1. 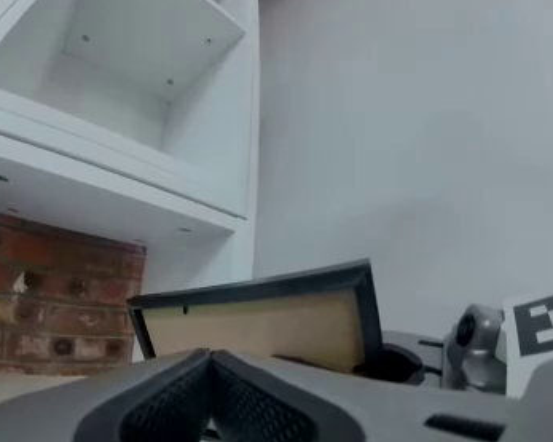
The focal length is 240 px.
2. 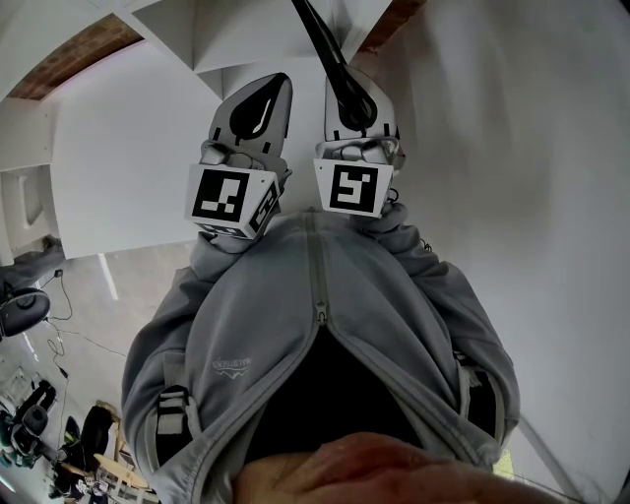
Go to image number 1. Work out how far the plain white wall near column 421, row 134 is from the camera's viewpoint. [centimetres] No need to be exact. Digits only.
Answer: 51
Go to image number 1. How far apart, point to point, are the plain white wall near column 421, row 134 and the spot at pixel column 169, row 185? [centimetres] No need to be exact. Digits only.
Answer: 54
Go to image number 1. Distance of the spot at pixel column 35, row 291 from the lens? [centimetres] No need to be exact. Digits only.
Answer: 27
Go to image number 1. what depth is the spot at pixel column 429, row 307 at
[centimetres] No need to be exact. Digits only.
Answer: 42
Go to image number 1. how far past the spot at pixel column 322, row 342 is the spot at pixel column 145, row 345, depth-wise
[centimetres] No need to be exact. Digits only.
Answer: 5
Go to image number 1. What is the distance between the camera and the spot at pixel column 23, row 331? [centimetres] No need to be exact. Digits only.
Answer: 23
